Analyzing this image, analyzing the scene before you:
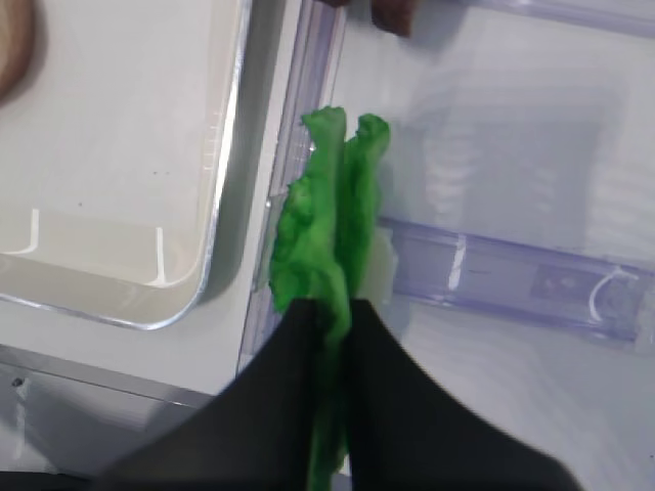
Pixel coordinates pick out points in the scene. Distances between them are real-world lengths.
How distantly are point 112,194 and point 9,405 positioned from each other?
1.367ft

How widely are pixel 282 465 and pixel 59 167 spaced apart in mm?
217

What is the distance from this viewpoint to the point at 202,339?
0.241m

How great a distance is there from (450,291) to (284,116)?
107 mm

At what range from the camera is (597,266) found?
0.217 m

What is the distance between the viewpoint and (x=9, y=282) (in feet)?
0.732

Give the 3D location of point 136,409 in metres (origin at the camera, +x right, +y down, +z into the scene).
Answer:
(-0.196, 0.182, 0.509)

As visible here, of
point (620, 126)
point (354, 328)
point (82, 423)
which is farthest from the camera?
point (82, 423)

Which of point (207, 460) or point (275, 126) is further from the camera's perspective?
point (275, 126)

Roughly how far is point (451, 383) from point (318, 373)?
14.3 centimetres

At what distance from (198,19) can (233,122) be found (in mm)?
50

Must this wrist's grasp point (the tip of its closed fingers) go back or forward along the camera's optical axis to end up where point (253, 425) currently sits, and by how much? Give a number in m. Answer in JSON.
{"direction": "back", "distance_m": 0.055}

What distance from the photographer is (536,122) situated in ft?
0.685

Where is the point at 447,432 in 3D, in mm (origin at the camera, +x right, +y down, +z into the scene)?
(15, 26, 66)

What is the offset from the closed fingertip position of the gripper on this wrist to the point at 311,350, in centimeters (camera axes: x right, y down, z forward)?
(-0.3, -0.1, -2.4)

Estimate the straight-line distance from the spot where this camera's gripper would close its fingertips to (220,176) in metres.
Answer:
0.105

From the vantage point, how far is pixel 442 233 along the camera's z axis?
0.220 meters

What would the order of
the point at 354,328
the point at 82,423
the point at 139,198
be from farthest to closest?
the point at 82,423 → the point at 139,198 → the point at 354,328

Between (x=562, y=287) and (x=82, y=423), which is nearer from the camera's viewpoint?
(x=562, y=287)

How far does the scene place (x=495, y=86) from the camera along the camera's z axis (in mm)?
208

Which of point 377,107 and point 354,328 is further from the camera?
point 377,107

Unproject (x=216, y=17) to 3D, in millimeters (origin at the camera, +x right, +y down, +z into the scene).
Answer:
(-48, -90, 213)

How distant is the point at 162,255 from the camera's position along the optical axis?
0.232m

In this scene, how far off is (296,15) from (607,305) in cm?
18.3

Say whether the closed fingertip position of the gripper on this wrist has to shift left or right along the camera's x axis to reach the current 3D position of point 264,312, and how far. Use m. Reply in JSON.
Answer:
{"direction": "left", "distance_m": 0.030}

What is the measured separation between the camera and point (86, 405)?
51.1cm

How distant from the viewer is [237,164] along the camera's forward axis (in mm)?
221
